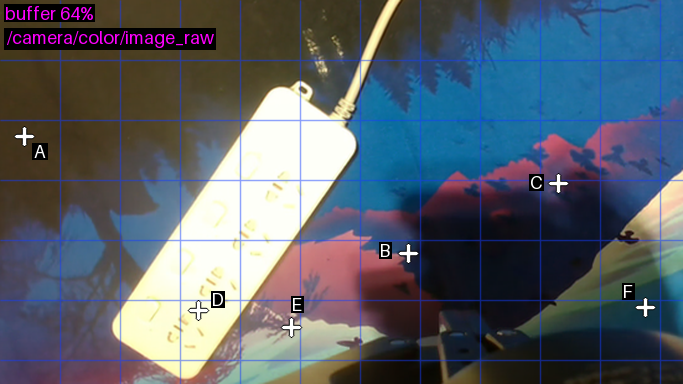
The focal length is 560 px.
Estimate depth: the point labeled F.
Close to 43.0 cm.
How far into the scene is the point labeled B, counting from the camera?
42.8 cm.
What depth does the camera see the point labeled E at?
Estimated at 44.2 cm.
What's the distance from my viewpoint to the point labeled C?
I'd say 41.7 cm.
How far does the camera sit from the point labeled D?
About 42.5 cm.
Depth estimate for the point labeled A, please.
Looks like 42.4 cm.
